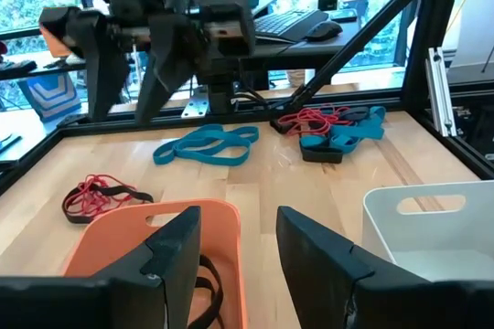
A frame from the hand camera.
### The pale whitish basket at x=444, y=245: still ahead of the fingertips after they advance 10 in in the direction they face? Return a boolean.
false

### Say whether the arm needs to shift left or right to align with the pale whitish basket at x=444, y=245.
right

